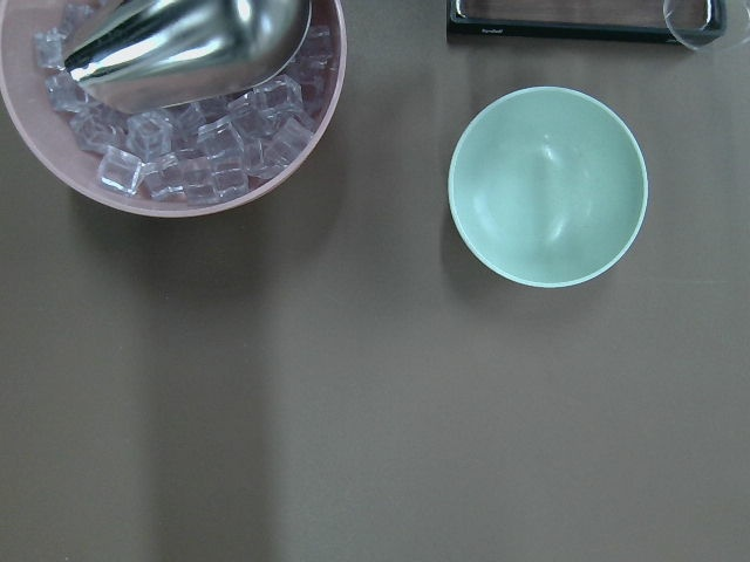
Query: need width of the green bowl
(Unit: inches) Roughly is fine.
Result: 5in
